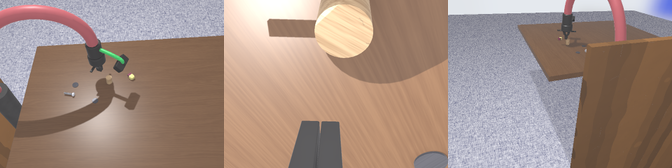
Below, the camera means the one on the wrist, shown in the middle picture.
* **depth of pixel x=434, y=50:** 15.2 cm
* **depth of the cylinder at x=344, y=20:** 11.0 cm
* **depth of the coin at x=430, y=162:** 20.8 cm
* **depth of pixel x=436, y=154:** 20.3 cm
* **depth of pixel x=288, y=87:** 17.2 cm
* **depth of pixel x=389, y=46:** 15.2 cm
